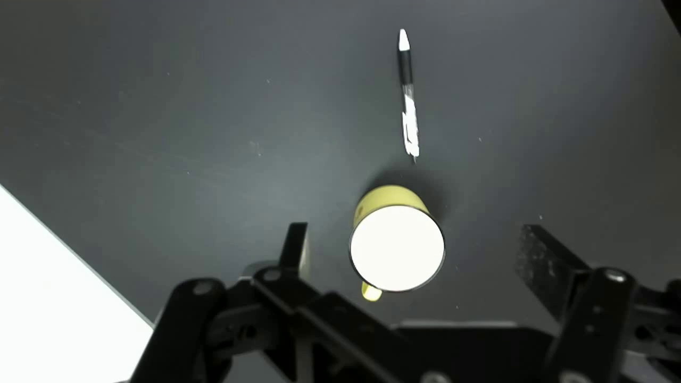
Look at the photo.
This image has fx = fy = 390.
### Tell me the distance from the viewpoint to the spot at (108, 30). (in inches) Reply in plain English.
The camera sees the spot at (108, 30) at a depth of 16.7 in.

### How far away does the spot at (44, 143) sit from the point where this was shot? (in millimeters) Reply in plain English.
The range from the camera to the spot at (44, 143) is 468 mm.

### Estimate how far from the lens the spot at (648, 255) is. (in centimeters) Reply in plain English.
The camera is separated from the spot at (648, 255) by 47.5 cm.

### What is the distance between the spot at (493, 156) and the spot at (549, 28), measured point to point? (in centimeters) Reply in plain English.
The spot at (493, 156) and the spot at (549, 28) are 14.2 cm apart.

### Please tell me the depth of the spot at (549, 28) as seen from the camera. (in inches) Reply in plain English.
The spot at (549, 28) lies at roughly 15.9 in from the camera.

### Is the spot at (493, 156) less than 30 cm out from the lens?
no

